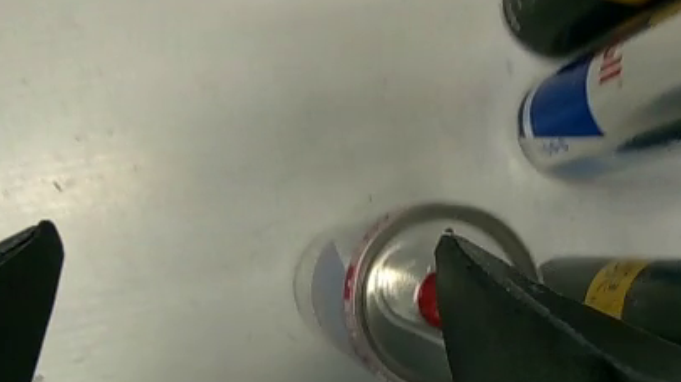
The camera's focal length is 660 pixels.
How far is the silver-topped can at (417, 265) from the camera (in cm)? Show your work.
Actual size ≈ 4.8 cm
Edges: (355, 359), (458, 205)
Size in pixels = √((458 − 355)² + (359 − 205)²) = 185 px
Distance = focal length × actual size ÷ size in pixels = 660 × 4.8 ÷ 185 = 17.1 cm
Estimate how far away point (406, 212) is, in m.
0.172
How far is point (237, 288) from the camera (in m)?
0.294
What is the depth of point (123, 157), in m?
0.299
